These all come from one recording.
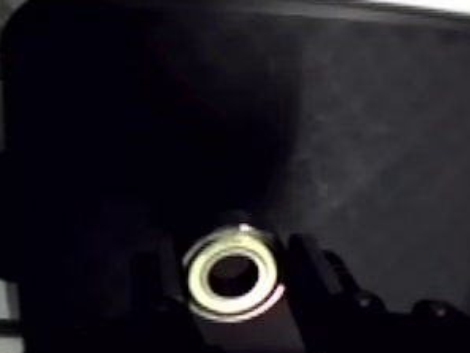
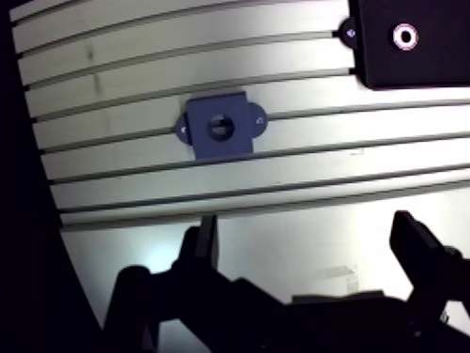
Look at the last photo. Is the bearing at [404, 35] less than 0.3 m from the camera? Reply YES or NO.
NO
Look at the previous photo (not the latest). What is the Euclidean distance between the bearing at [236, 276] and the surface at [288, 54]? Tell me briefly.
Straight line: 0.070 m.
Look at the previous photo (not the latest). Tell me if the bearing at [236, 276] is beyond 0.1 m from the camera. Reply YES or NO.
YES
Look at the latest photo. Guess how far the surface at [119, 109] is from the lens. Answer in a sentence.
Its depth is about 0.463 m.
